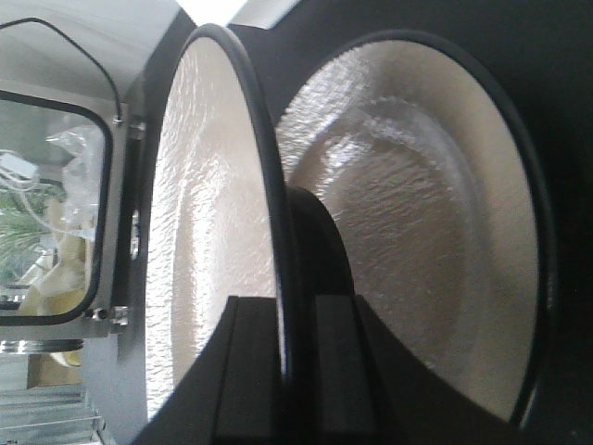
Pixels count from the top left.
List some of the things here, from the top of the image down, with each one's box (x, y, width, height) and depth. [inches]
beige speckled plate: [145, 36, 132, 380], 9.4 in
beige speckled plate: [277, 40, 261, 379], 8.4 in

